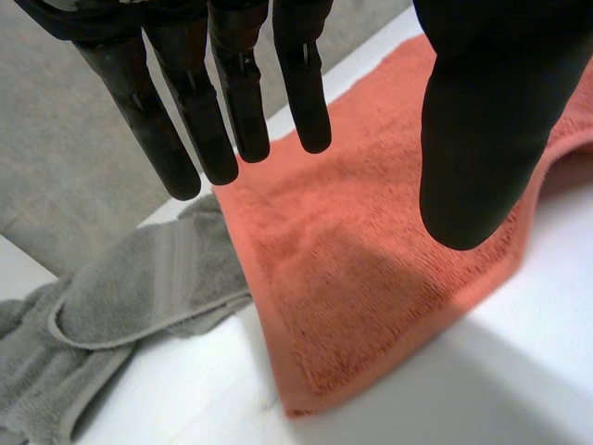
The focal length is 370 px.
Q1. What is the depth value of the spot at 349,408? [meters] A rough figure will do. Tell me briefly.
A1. The spot at 349,408 sits about 0.16 metres away.

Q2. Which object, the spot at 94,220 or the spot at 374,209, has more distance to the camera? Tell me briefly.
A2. The spot at 94,220 is further away.

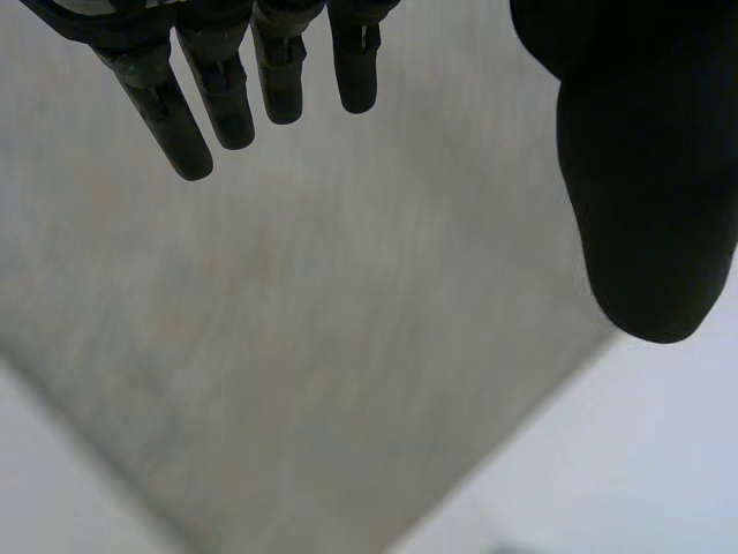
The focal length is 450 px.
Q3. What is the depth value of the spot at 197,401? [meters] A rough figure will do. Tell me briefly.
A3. The spot at 197,401 sits about 0.56 metres away.

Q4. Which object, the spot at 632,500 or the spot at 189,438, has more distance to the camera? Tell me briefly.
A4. The spot at 189,438 is further away.

